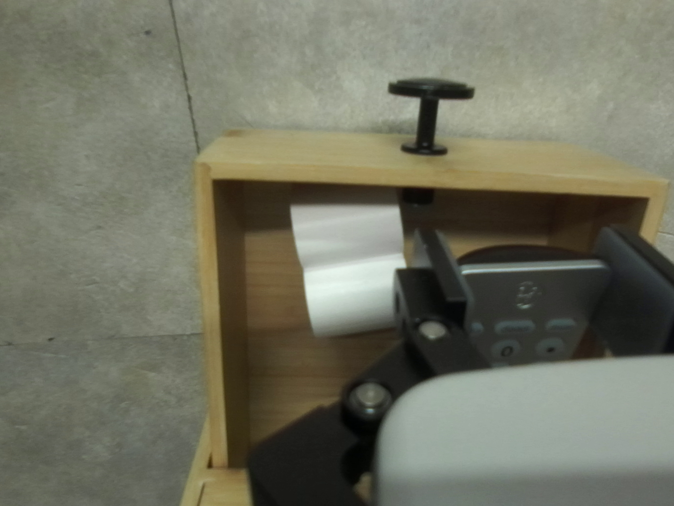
Prompt: I wonder if the spot at pixel 520,207 is further away from the camera than the spot at pixel 180,364. (Y/N)
Response: N.

Prompt: Give me the direct distance from the open pale wooden drawer at 214,327 to the spot at pixel 524,179. In inches, please. A rough figure will do.
Response: 5 in.

Prompt: which is deeper the open pale wooden drawer at 214,327 or the spot at pixel 382,444
Response: The open pale wooden drawer at 214,327.

Prompt: Please estimate how far the short stem at 428,119 lies from the spot at pixel 326,386. In inches, please. A rough figure will do.
Response: 6 in.

Prompt: Please tell me whether the short stem at 428,119 or the spot at pixel 277,426 is farther from the camera.
Response: The spot at pixel 277,426.

Prompt: Please tell me whether the spot at pixel 48,447 or the spot at pixel 524,179 is farther from the camera.
Response: The spot at pixel 48,447.

